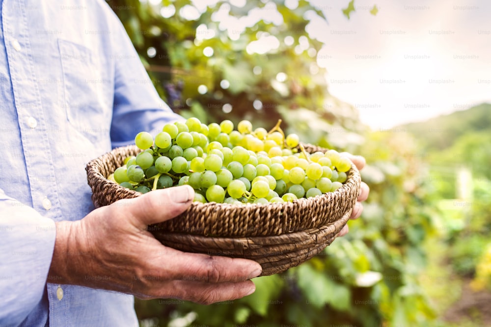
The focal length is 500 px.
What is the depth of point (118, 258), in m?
0.426
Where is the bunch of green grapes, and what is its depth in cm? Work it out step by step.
Pixel: (231, 163)
Endpoints: (126, 159), (346, 171)
Size in the image = √((346 − 126)² + (171 − 159)²) = 220 px
True size ≈ 22.7 cm
Depth = focal length × true size ÷ size in the image = 500 × 22.7 ÷ 220 = 51.6 cm
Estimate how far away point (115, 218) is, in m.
0.415
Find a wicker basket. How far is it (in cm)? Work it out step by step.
Pixel: (242, 223)
Endpoints: (93, 199), (337, 232)
Size in the image = √((337 − 93)² + (232 − 199)²) = 246 px
True size ≈ 21.9 cm
Depth = focal length × true size ÷ size in the image = 500 × 21.9 ÷ 246 = 44.5 cm
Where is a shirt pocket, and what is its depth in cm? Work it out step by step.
Pixel: (85, 92)
Endpoints: (70, 41), (99, 139)
Size in the image = √((99 − 70)² + (139 − 41)²) = 102 px
True size ≈ 11.3 cm
Depth = focal length × true size ÷ size in the image = 500 × 11.3 ÷ 102 = 55.4 cm
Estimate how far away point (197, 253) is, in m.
0.439
